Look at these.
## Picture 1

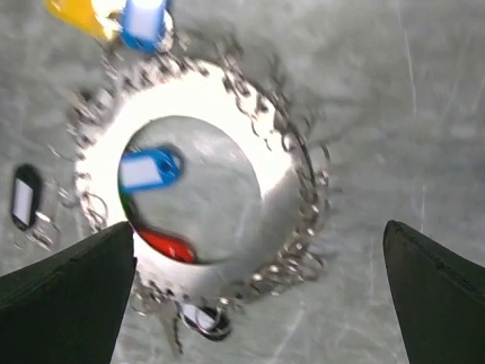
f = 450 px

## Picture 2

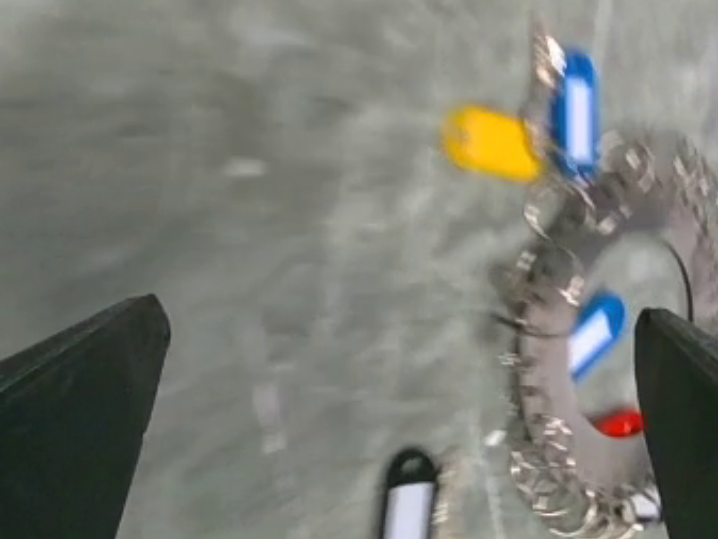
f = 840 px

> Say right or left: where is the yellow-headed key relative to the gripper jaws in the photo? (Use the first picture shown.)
left
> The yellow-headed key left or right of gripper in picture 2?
right
